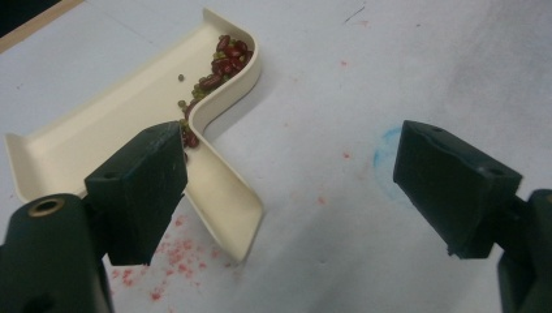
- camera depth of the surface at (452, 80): 16.6 cm.
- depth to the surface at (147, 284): 14.0 cm.
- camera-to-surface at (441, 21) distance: 19.3 cm.
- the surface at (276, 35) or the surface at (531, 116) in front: The surface at (531, 116).
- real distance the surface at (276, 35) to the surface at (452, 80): 12.7 cm.
